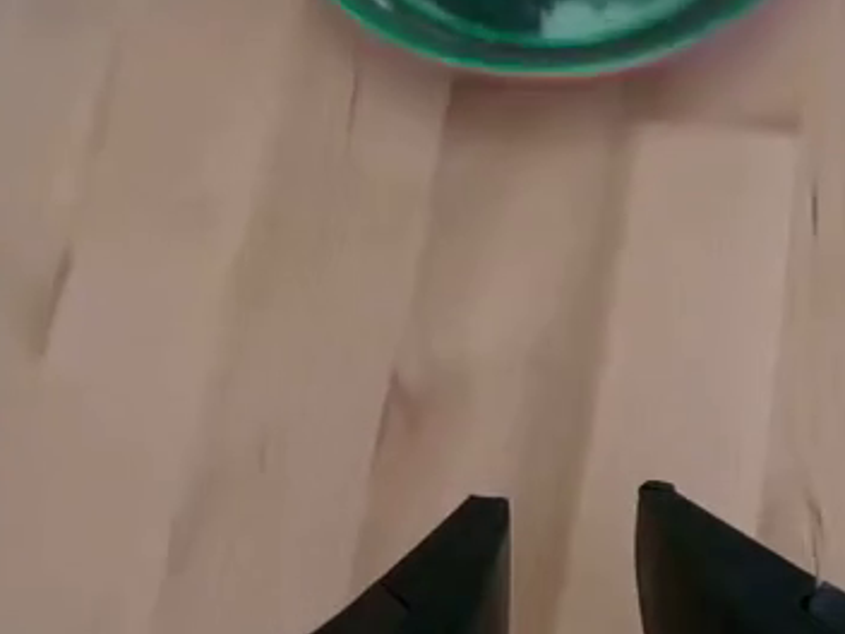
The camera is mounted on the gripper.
For the fingers to line up with the translucent teal plate at pixel 526,10, the hand should shift 0.6cm left.
Projected onto the approach axis, the distance from the fingertips to the translucent teal plate at pixel 526,10 comes to 12.8cm.
In this camera frame, the fingers aim at the translucent teal plate at pixel 526,10 once they move up.
